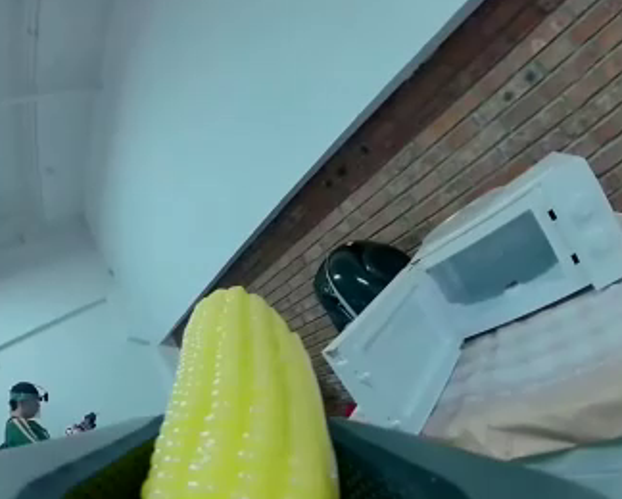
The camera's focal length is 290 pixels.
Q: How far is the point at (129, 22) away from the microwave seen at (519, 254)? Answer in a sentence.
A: The direct distance between the point at (129, 22) and the microwave seen at (519, 254) works out to 78 in.
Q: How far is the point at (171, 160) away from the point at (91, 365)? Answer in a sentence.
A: The direct distance between the point at (171, 160) and the point at (91, 365) works out to 77 in.
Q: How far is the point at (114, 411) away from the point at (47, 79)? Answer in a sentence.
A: The direct distance between the point at (114, 411) and the point at (47, 79) works out to 101 in.
